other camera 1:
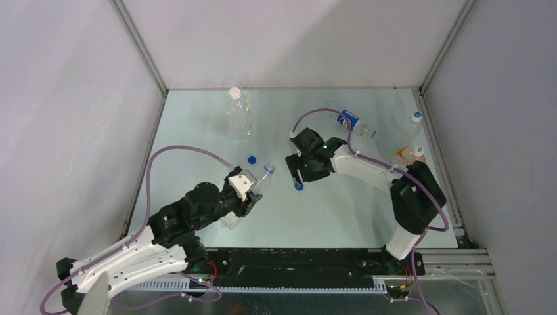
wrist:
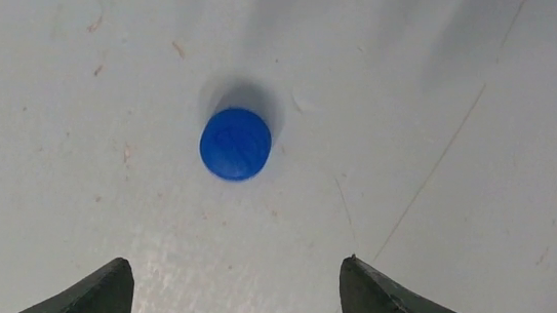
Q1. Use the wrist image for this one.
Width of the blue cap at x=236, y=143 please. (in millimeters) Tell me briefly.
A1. Around 30 mm across.

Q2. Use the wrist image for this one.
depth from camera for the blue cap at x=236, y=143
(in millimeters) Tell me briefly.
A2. I'd estimate 188 mm.

